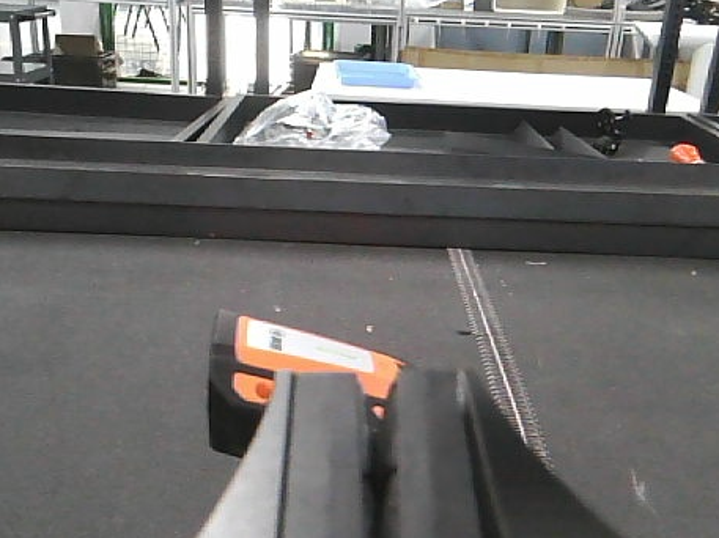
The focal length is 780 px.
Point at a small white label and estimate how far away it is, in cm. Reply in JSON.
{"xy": [272, 337], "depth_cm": 32.5}
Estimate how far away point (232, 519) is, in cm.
8.6
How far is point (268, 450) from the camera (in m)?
0.10
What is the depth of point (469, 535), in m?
0.08
